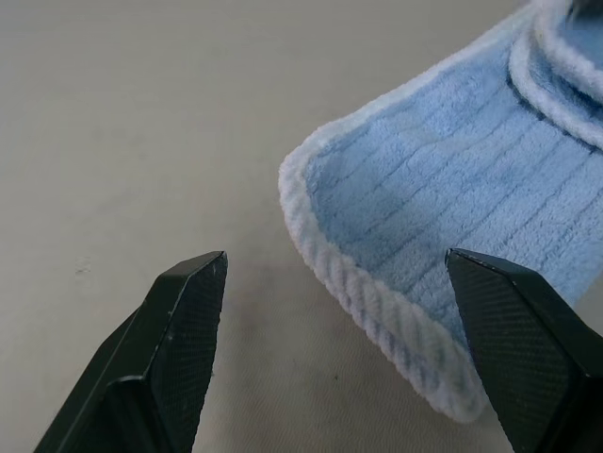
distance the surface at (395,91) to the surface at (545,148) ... 6.4 cm.
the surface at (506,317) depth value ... 7.4 cm.
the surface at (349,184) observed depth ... 13.3 cm.
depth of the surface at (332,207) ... 12.7 cm.
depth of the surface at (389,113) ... 14.8 cm.
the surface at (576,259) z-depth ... 11.8 cm.
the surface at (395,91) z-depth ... 15.9 cm.
